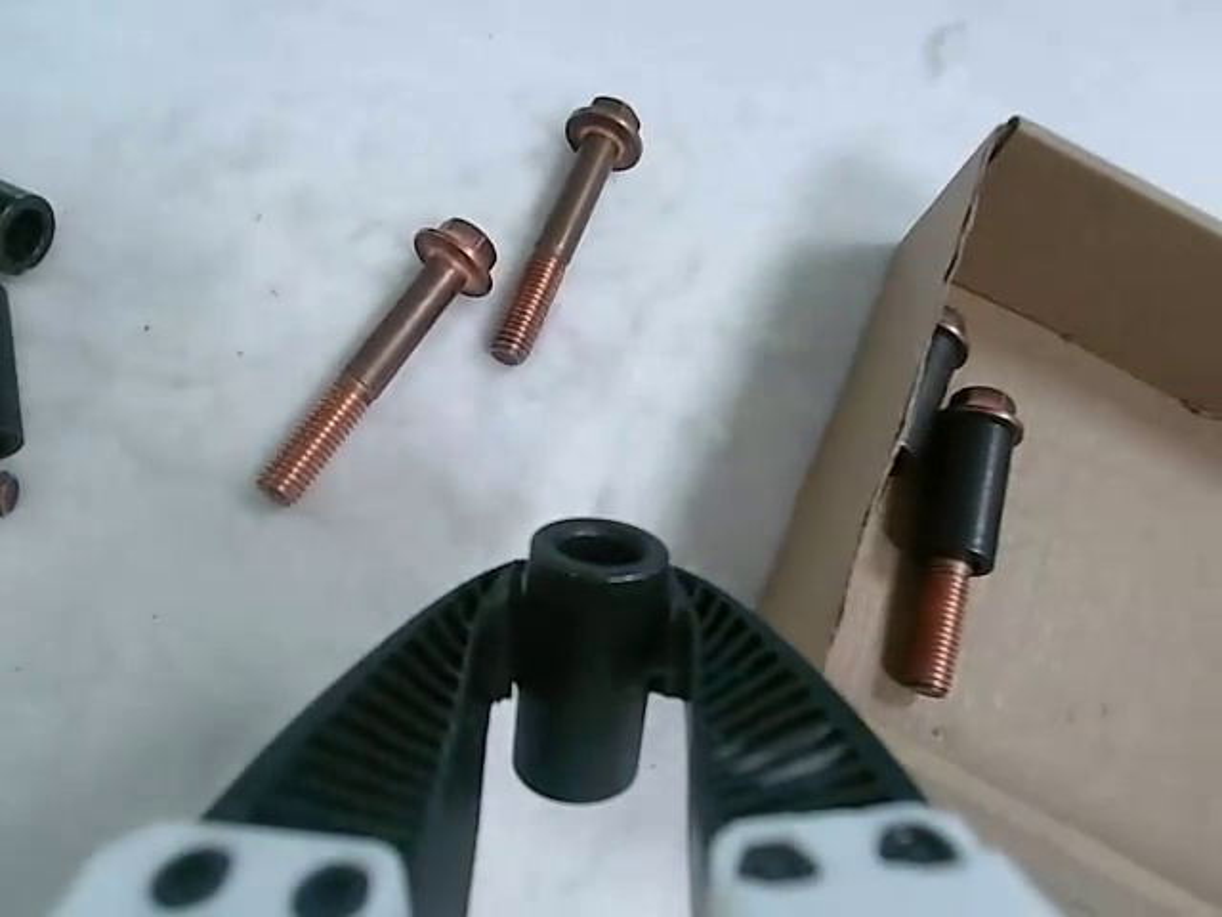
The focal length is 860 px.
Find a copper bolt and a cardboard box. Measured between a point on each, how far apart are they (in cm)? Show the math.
Copper bolt: at (455, 253), depth ≈ 19.9 cm
Cardboard box: at (1075, 736), depth ≈ 20.3 cm
Offset in the image plane ≈ 18.4 cm
Depth offset = 20.3 − 19.9 = 0.4 cm
Distance = √(offset in the image plane² + depth offset²) = √(18.4² + 0.4²) = 18.4 cm
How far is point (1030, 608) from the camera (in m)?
0.212
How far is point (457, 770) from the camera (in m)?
0.093
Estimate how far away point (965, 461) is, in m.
0.203
